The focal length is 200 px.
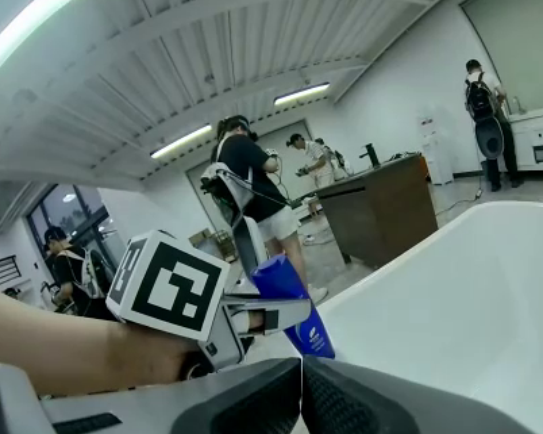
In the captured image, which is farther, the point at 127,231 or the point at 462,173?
the point at 127,231

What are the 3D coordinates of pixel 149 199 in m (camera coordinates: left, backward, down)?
(2.969, -4.775, -0.499)

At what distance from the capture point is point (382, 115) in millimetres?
3838

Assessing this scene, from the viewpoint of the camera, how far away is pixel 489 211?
40.8cm

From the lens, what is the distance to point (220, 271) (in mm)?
152

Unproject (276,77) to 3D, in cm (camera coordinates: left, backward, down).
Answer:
(-2.2, -339.8, -246.8)

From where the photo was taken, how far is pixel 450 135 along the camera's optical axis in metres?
2.554

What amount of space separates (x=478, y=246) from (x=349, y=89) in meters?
5.328

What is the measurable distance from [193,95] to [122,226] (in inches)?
145.31

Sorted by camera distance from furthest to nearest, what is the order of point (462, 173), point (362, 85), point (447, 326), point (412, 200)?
point (362, 85), point (462, 173), point (412, 200), point (447, 326)

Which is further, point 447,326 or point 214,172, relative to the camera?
point 214,172

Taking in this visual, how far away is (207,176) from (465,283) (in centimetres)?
138.8

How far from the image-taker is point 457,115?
2.322m

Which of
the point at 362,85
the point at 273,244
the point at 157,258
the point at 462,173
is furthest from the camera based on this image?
the point at 362,85

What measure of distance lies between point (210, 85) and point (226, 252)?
3379mm

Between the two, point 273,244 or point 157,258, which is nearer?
point 157,258

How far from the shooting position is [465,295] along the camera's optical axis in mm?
279

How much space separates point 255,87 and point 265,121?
1.464 m

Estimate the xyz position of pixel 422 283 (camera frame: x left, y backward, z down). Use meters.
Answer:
(-0.323, -0.350, 0.133)

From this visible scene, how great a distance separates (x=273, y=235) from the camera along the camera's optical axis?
56.07 inches

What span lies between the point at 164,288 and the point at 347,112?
18.990 ft

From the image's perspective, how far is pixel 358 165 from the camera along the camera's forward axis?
472.9 cm

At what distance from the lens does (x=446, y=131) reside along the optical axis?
2609mm
